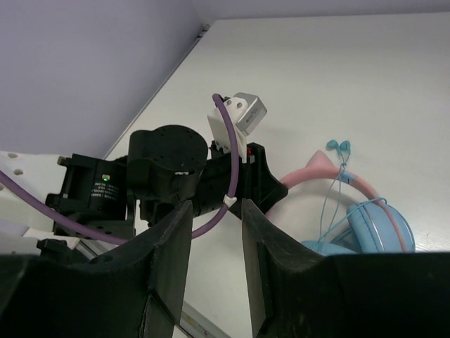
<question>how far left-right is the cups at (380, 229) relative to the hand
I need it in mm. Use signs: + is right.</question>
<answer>181</answer>
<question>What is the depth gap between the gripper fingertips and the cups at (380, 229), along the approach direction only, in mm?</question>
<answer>70</answer>
